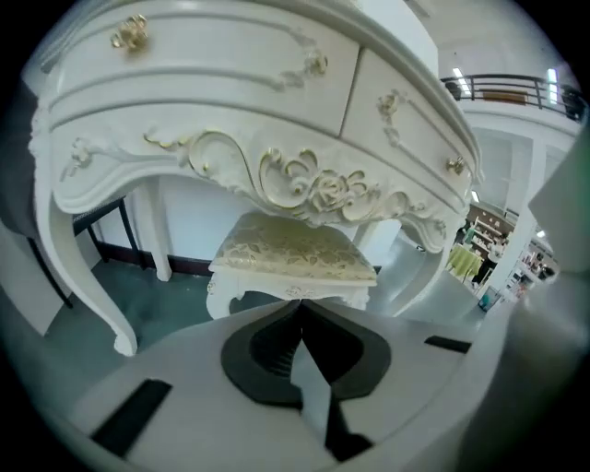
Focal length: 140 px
**Which of these is closer to the viewer: the surface at (261, 324) or the surface at (278, 306)? Format: JSON**
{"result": "surface at (261, 324)"}

**Tell me the distance from the viewpoint to the surface at (279, 313). (Unit: cm) Round it. Format: JSON**
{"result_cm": 9}

**How far is the surface at (261, 324) from the surface at (281, 360) (cm)? Round it. Format: JSON**
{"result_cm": 4}

**Along the viewing direction, how far away is the surface at (281, 360) (cm)? Round it. Format: JSON**
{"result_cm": 8}

**How much distance separates the camera from the surface at (339, 321) (cm)? Round it. Format: JSON**
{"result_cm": 7}

**Please tell me the depth of the surface at (271, 338) as seen from the camera. (Unit: cm) Round it. Format: JSON**
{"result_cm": 7}

**The surface at (263, 318) is less than 3 centimeters from camera, true? Format: JSON**
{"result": false}

**Work out how far the surface at (279, 313) is from the surface at (271, 338). (Unit: cm) Round it. Format: JSON**
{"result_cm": 2}

